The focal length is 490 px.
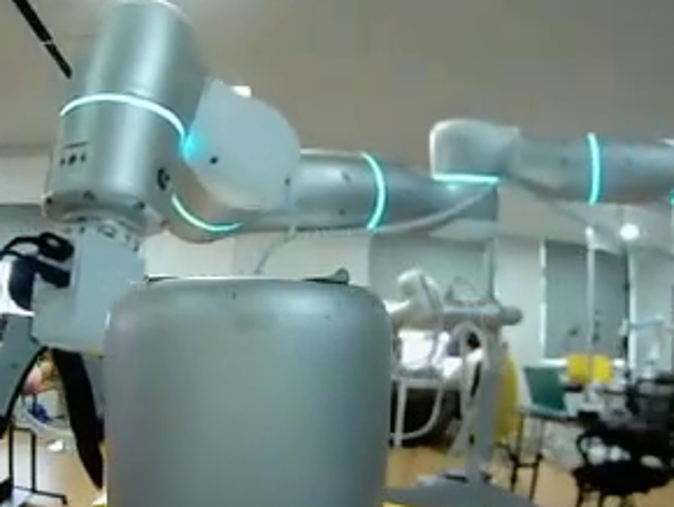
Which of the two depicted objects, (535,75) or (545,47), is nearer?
(545,47)

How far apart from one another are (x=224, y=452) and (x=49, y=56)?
10.541 feet

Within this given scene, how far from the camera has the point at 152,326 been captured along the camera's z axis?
71 millimetres

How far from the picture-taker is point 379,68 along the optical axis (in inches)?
114.05

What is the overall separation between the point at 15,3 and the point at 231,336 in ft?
9.089

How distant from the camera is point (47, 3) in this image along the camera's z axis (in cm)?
199.0

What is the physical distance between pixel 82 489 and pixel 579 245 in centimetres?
558.1

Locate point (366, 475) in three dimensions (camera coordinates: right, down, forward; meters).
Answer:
(0.006, 0.037, 0.077)

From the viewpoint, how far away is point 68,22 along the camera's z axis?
2.188 m

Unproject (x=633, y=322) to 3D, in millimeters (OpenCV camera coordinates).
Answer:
(3419, 675, 4853)

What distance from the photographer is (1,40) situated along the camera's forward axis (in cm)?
219.2

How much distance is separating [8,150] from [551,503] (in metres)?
5.145

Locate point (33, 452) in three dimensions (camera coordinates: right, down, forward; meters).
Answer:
(-1.714, 1.133, 2.263)

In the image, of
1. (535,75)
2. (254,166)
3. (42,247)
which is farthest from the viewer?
(535,75)

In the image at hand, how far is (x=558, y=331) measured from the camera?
5154 mm

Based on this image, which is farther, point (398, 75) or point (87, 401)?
point (398, 75)

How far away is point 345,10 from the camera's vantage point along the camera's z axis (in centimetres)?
234.2

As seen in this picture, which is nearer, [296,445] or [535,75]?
[296,445]

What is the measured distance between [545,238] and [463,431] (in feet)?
12.610

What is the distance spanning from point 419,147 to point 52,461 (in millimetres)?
3797

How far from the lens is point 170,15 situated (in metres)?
0.350

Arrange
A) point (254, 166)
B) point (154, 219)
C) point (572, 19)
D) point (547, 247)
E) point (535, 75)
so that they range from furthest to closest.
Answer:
1. point (547, 247)
2. point (535, 75)
3. point (572, 19)
4. point (254, 166)
5. point (154, 219)

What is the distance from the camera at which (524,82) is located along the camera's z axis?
2892 mm
